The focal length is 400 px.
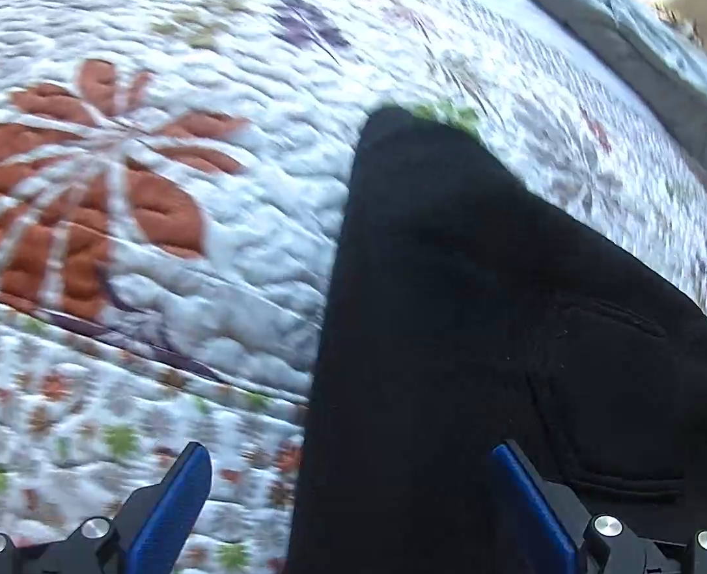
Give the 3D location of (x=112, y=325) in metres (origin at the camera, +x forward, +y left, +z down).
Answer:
(0.139, 0.096, 0.013)

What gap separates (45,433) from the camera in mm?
112

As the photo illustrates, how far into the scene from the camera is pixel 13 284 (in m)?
0.125

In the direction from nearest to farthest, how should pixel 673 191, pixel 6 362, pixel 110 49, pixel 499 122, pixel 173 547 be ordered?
1. pixel 173 547
2. pixel 6 362
3. pixel 110 49
4. pixel 499 122
5. pixel 673 191

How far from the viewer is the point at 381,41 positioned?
0.937 feet

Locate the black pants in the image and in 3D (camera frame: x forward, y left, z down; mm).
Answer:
(487,361), at (190, -67, 36)

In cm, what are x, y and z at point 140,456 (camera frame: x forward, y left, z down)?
(12.6, 8.1, 6.2)

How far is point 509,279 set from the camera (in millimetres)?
220

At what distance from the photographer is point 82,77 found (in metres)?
0.165

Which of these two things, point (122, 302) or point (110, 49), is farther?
point (110, 49)

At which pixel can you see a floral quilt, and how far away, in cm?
[90,218], 14.7 cm

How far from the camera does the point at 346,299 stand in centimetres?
18.0

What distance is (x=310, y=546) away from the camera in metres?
0.130

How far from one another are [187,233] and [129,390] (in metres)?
0.071

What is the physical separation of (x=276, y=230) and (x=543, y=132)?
0.283 m

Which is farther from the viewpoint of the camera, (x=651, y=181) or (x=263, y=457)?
(x=651, y=181)

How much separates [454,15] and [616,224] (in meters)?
0.315

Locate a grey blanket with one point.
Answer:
(676, 75)

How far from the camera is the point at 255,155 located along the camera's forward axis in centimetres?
19.2

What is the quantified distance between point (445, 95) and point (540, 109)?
14.0 centimetres
